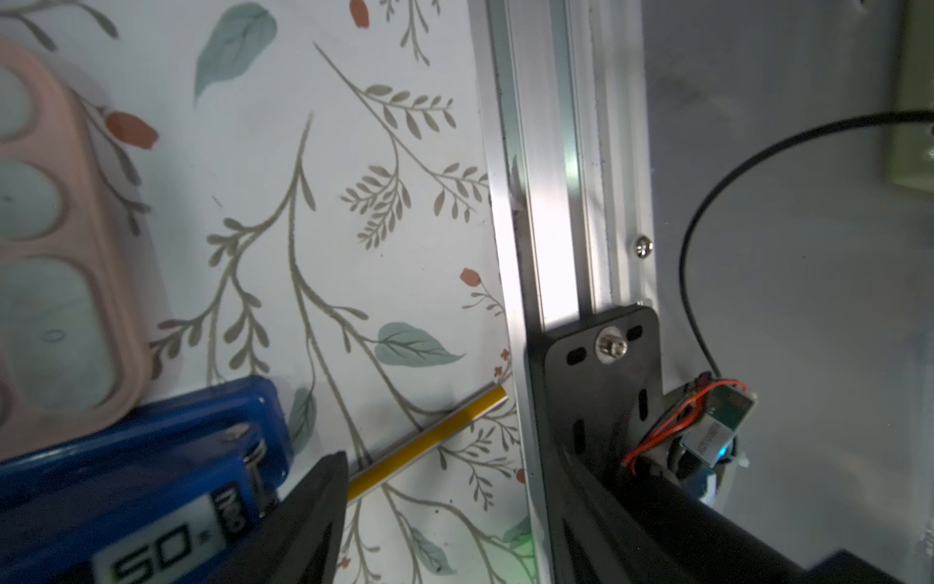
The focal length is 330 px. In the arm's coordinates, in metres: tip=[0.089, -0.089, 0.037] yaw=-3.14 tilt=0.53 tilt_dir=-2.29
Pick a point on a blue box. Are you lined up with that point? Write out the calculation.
Blue box: pixel (151, 454)
Going straight down, the gripper lands at: (428, 427)
Gap right in the picture ≈ -0.074 m
Gap up in the picture ≈ 0.013 m, after correcting for the viewing angle (in raw pixels, the point is below the landing spot)
Picture right, in the arm's axes = (cos(yaw), sin(yaw)) = (cos(-3.14), sin(-3.14)) = (-1.000, -0.002)
Picture up, in the arm's axes = (-sin(yaw), cos(yaw)) = (0.002, -1.000)
Move = gap right × picture right + gap up × picture up = -0.074 × (-1.000, -0.002) + 0.013 × (0.002, -1.000) = (0.074, -0.013) m
New position = tip + move = (0.089, -0.089) + (0.074, -0.013) = (0.163, -0.102) m
Distance to move = √(0.074² + (-0.013)²) = 0.075 m
Lined up (within 0.02 m)? 0.075 ≥ 0.02, so no
